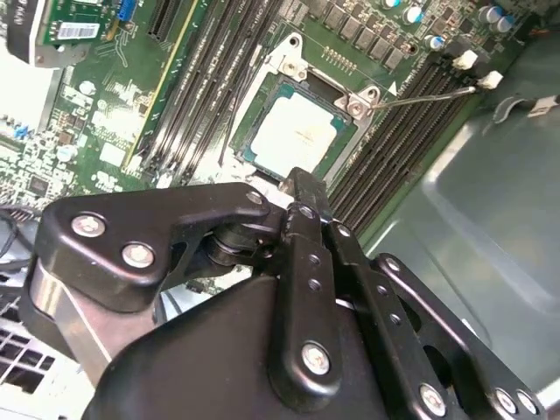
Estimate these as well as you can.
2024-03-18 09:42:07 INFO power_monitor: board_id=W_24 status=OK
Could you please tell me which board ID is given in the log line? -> The board ID given in the log line is W_24.
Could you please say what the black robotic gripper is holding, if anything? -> Nothing that can be seen
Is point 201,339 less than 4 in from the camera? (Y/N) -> Y
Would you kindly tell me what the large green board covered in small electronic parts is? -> It is a computer motherboard.
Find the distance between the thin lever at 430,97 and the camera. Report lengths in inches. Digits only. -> 8
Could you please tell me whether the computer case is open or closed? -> Open
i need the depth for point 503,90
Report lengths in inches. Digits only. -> 8
